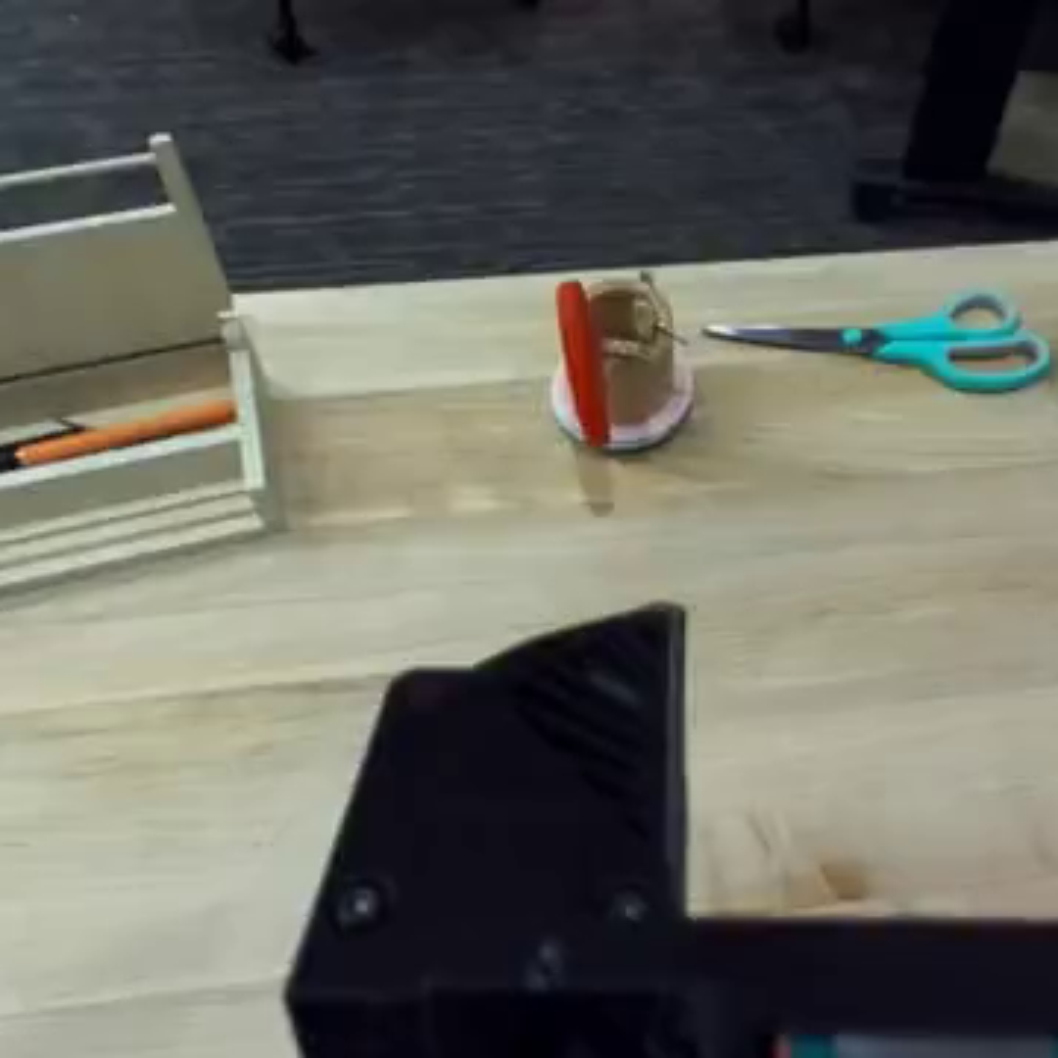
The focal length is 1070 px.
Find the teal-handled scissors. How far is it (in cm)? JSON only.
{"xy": [936, 342], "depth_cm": 64.6}
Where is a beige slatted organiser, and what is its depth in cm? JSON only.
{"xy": [13, 327], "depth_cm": 54.8}
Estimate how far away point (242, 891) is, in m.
0.471
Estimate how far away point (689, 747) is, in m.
0.512
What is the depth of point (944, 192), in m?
1.922
